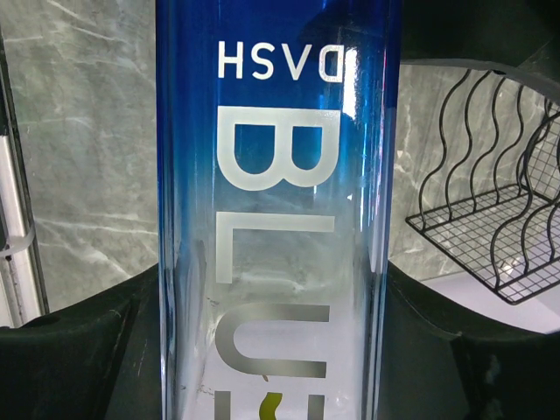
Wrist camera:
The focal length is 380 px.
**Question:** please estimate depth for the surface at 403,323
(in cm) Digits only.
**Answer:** 8

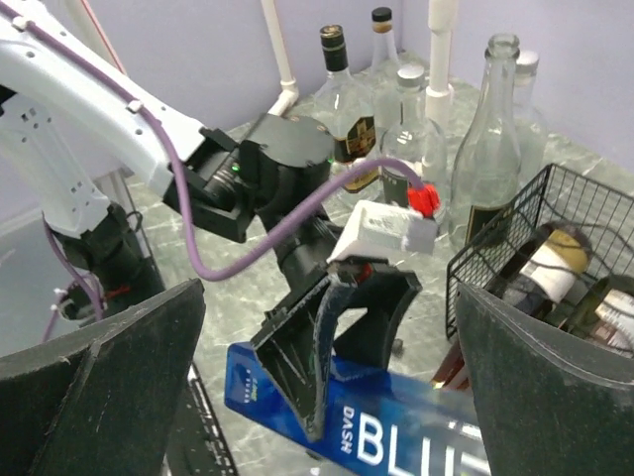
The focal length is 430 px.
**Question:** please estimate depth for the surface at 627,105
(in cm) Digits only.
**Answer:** 61

